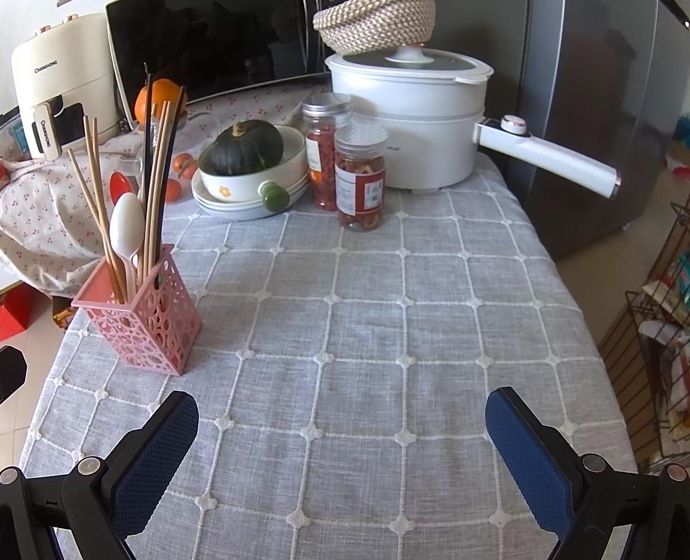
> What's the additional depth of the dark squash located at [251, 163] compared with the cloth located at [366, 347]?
It's 9.2 centimeters deeper.
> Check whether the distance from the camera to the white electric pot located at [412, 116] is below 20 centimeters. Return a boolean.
False
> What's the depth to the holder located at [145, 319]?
22.5 centimeters or so.
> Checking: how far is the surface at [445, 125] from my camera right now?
37.9 centimeters or so.
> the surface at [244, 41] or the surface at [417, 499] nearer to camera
Pretty sure it's the surface at [417, 499].
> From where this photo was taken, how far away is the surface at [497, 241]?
The surface at [497, 241] sits about 38.7 centimeters away.
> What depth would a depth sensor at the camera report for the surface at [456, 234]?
It's roughly 39.6 centimeters from the lens.
